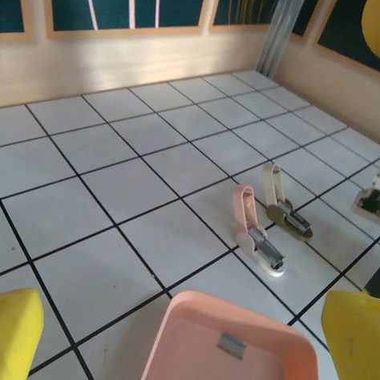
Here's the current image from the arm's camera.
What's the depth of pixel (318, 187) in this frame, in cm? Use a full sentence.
The distance between the lens and pixel (318, 187) is 52.2 centimeters.
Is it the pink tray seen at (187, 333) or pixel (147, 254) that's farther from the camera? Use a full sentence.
Between the pink tray seen at (187, 333) and pixel (147, 254), the more distant from the lens is pixel (147, 254).
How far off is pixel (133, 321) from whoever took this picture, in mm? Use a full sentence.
From the lens, pixel (133, 321) is about 294 millimeters away.
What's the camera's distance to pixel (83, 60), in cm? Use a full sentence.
In camera coordinates, pixel (83, 60) has a depth of 54.1 centimeters.
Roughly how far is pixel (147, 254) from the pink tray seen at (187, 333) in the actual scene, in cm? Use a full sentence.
In the real scene, pixel (147, 254) and the pink tray seen at (187, 333) are separated by 9.6 centimeters, point to point.
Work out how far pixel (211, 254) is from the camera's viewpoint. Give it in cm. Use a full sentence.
From where the picture was taken, pixel (211, 254) is about 37.3 centimeters away.
